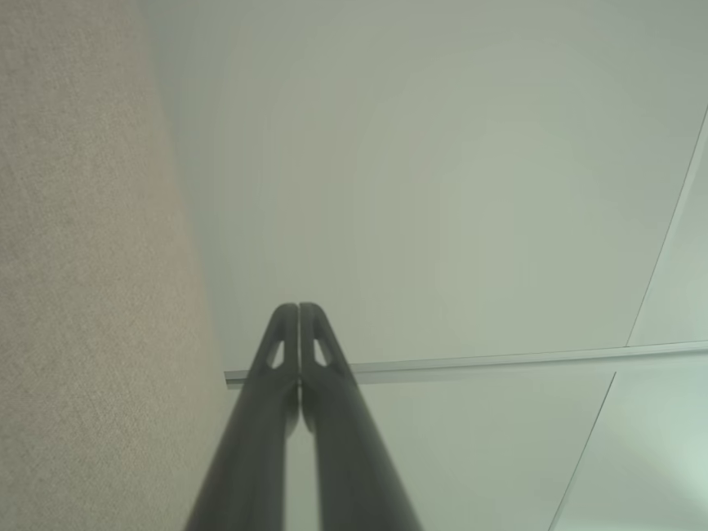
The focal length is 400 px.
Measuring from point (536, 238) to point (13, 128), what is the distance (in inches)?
26.24

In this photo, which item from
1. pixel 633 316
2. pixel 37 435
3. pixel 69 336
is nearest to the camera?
pixel 37 435

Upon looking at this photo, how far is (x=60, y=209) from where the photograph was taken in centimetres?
18.9

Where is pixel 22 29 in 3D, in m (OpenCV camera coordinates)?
(-0.156, -0.113, 0.172)

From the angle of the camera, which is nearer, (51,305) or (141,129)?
(51,305)

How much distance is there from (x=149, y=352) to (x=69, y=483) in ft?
0.353

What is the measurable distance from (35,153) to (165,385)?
19.3cm

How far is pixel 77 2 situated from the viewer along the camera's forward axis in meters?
0.221

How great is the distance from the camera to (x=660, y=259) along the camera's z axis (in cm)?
70.3

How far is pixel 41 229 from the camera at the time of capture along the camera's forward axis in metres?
0.174

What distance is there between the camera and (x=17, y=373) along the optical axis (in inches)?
5.98

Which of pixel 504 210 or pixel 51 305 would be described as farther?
pixel 504 210

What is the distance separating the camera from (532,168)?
25.23 inches

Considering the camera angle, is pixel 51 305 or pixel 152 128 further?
pixel 152 128

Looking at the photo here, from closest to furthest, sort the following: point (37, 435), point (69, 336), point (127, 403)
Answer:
point (37, 435)
point (69, 336)
point (127, 403)

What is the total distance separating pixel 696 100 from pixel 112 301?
775 millimetres

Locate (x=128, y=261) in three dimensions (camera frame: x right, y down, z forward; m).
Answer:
(-0.153, -0.003, 0.256)

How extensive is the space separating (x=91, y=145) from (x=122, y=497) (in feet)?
0.704

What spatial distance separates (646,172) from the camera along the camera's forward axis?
633 mm

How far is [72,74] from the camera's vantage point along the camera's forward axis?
21.0cm

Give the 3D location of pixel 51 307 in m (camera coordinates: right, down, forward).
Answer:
(-0.147, 0.020, 0.176)

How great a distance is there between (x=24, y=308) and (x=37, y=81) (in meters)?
0.112

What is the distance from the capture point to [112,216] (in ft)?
0.788
